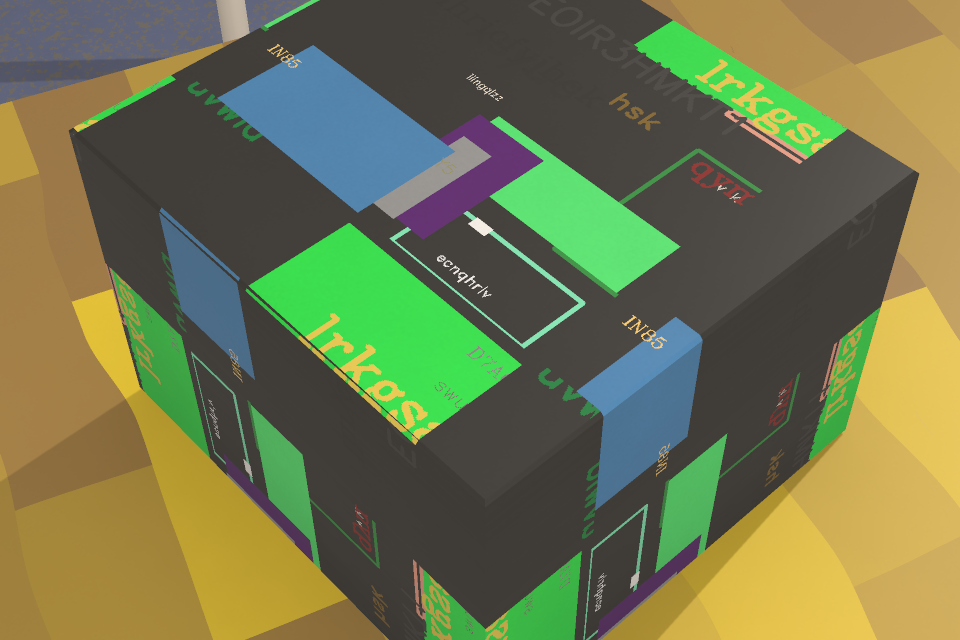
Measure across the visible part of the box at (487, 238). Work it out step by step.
Physical size ≈ 15.2 cm
Opposite edges: (273, 21), (753, 508)
Size in the image = √((753 - 273)² + (508 - 21)²) = 684 px
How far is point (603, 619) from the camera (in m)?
0.32
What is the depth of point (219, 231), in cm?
29.1
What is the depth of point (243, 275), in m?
0.28
